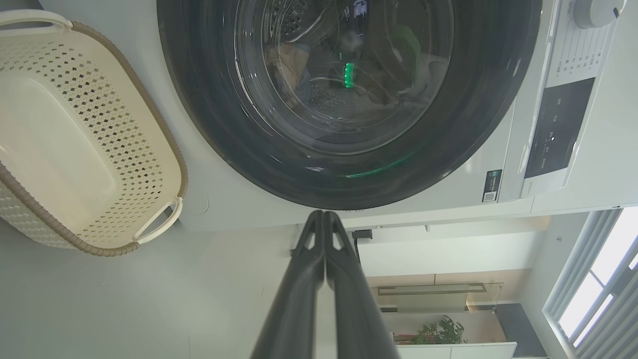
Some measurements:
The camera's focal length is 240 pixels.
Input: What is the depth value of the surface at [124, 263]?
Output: 46.8 cm.
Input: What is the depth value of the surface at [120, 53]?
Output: 32.3 cm.
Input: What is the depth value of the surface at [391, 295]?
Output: 398.2 cm.
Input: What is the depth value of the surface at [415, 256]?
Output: 344.3 cm.
